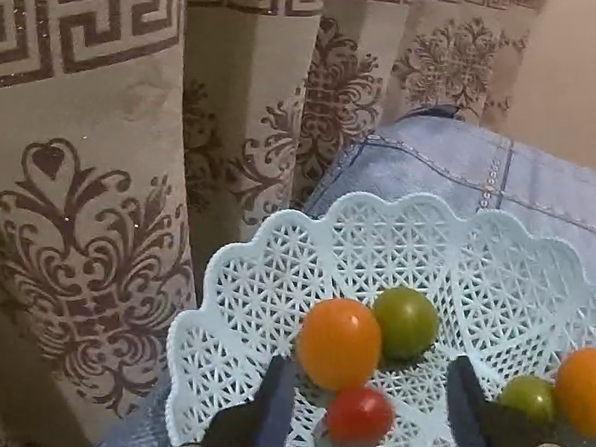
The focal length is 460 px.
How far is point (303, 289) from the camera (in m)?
0.223
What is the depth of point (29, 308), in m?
0.154
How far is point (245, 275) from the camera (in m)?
0.197
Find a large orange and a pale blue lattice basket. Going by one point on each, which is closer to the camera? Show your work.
Large orange: pixel (340, 333), depth ≈ 19.1 cm
Pale blue lattice basket: pixel (514, 299), depth ≈ 24.4 cm
Comparison: 19.1 < 24.4
Closer to the camera: large orange
